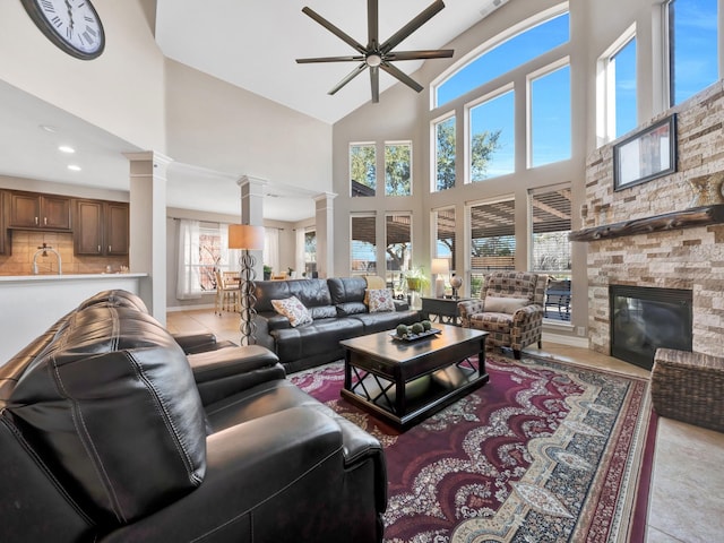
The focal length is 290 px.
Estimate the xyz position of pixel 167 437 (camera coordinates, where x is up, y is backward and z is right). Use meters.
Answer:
(-0.37, -0.67, -0.44)

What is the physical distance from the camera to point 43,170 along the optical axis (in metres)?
4.29

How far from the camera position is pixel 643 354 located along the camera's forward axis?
3088 millimetres

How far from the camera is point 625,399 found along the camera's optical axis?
2.36m

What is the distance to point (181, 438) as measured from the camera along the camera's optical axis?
693 mm

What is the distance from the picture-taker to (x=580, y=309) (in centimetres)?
400

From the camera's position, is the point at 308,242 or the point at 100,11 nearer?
the point at 100,11

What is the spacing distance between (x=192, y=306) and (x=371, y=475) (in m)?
7.54

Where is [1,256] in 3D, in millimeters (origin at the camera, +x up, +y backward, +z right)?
(234, -4520, -5525)

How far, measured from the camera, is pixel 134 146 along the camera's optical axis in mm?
3467

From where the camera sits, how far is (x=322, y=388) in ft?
8.57

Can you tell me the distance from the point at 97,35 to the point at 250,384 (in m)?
3.81

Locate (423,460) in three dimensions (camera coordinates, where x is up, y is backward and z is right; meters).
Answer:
(-1.07, -1.66, 0.35)

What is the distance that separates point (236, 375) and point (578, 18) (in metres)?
5.91

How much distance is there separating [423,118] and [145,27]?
452cm

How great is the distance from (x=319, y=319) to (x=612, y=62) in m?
4.93

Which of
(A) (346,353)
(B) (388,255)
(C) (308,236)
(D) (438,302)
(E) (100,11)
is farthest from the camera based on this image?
(C) (308,236)

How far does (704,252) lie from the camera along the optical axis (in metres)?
2.57

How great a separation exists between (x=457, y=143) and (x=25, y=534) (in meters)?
6.09

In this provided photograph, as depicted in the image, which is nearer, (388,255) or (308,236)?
(388,255)

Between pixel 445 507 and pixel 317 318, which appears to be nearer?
pixel 445 507

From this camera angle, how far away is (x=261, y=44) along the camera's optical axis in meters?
3.91

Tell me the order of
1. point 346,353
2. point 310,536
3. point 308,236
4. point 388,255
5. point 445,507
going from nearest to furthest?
point 310,536
point 445,507
point 346,353
point 388,255
point 308,236
